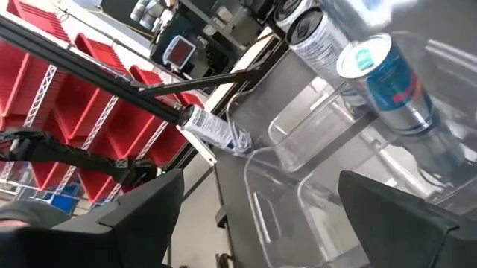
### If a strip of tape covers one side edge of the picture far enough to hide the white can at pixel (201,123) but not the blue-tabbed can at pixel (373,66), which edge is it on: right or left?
left

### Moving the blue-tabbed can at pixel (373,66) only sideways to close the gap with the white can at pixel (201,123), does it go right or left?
left

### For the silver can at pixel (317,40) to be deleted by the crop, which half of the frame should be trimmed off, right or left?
right

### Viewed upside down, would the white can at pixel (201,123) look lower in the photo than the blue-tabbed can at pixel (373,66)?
no

